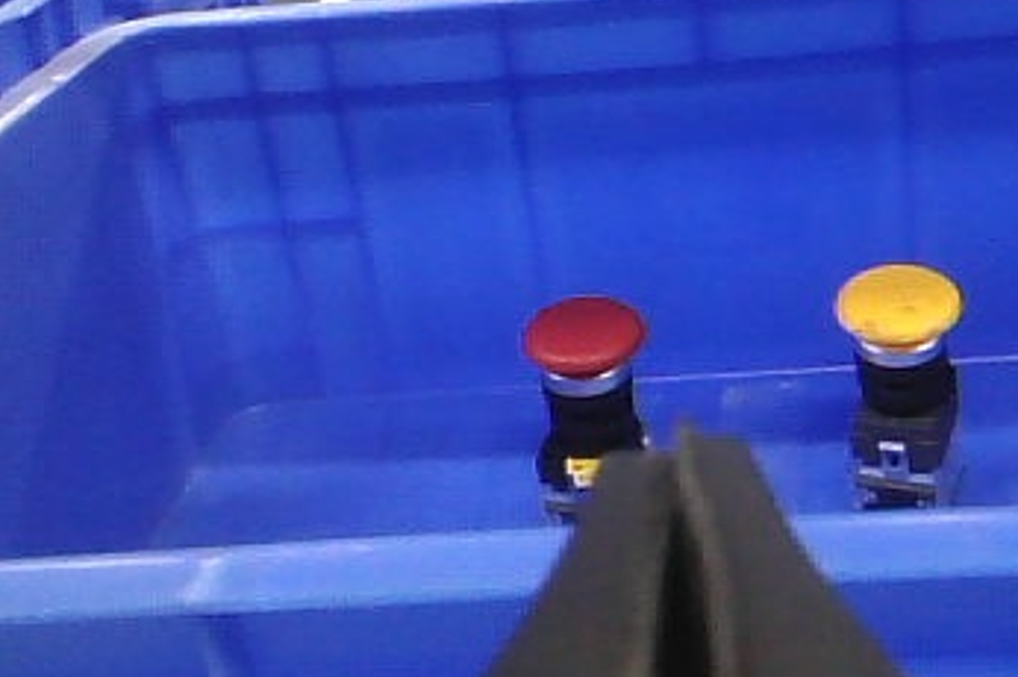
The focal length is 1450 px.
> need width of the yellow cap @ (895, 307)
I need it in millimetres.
It's about 39 millimetres across.
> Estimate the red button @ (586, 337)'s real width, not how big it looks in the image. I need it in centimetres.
Maybe 3.9 centimetres.
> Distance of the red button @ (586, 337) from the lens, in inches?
The depth is 18.0 inches.
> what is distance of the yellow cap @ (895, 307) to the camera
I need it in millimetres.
The depth is 450 millimetres.
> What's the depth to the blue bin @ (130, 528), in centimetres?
The depth is 48.8 centimetres.
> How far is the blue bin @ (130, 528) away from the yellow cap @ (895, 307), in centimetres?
About 26.5 centimetres apart.
